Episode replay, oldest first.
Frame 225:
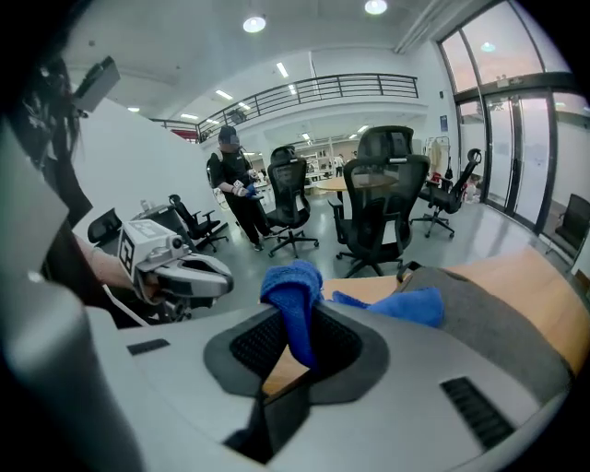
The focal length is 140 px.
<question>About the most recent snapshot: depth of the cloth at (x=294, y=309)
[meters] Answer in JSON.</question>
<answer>{"answer_m": 0.09}</answer>
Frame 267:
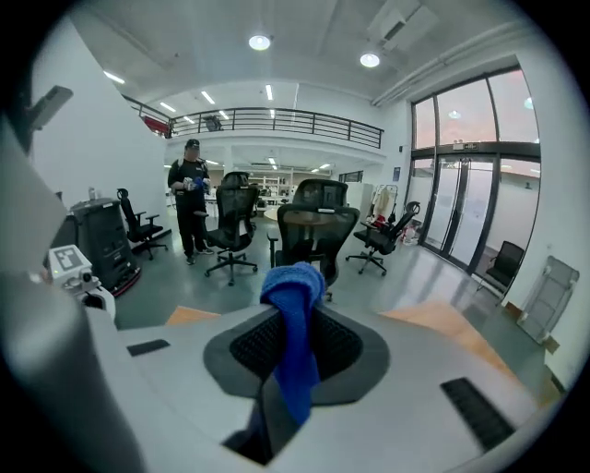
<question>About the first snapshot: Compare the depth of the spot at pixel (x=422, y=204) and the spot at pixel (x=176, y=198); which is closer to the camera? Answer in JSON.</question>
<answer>{"answer": "spot at pixel (x=176, y=198)"}</answer>
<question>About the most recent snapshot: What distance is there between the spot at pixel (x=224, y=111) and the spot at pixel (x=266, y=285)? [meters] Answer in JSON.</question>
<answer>{"answer_m": 6.00}</answer>
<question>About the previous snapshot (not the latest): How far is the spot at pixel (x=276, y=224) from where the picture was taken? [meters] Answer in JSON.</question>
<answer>{"answer_m": 1.53}</answer>
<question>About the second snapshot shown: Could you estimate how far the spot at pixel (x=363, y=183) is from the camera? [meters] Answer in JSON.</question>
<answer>{"answer_m": 4.73}</answer>
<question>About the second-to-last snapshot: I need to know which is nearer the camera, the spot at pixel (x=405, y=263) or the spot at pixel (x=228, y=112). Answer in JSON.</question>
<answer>{"answer": "spot at pixel (x=405, y=263)"}</answer>
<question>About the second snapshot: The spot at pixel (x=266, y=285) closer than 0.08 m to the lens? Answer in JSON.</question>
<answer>{"answer": false}</answer>
